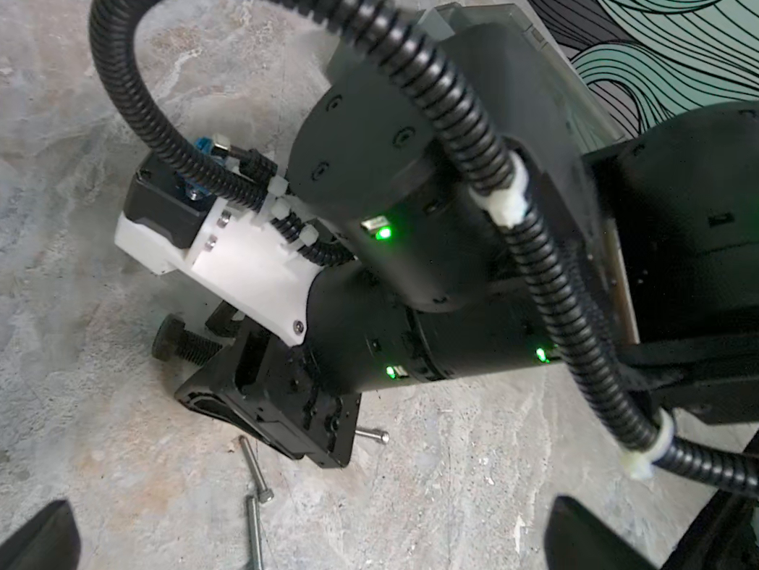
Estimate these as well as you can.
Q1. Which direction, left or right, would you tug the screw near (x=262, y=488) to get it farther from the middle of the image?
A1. left

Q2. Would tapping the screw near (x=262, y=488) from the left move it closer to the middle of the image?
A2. yes

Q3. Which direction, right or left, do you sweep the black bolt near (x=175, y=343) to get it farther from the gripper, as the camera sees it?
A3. left

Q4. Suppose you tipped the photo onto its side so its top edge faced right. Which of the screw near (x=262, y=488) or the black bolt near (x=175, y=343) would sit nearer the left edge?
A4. the screw

